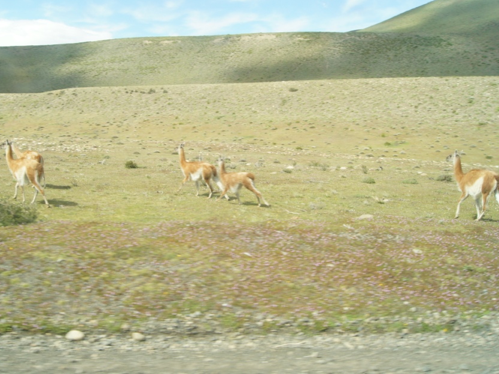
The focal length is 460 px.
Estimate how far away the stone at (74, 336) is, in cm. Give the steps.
Edge pixels: (65, 335), (84, 335)
True size ≈ 19.7 cm
Size in pixels = 84 - 65 = 19 px
Distance from the camera = focal length × true size / size in pixels = 460 × 19.7 / 19 = 476.9 cm
